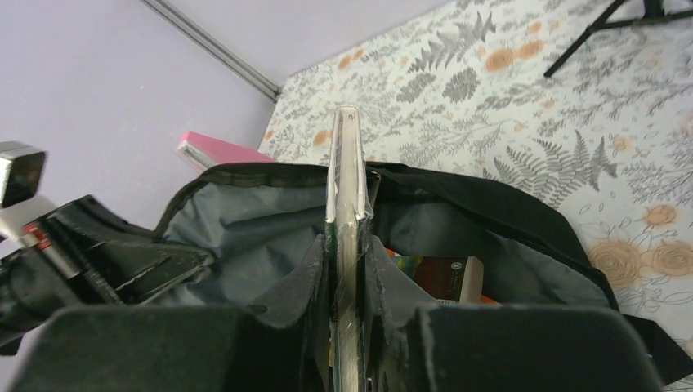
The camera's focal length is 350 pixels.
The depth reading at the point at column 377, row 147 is 23 inches.
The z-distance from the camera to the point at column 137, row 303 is 12 inches.
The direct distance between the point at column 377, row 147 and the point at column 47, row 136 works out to 25 inches.
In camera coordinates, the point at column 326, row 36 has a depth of 31 inches.
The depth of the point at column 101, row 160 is 29 inches.
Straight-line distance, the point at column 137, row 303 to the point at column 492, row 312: 13 inches.
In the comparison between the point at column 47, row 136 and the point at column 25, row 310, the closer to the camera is the point at column 25, row 310.
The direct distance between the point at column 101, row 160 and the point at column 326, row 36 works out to 22 inches.
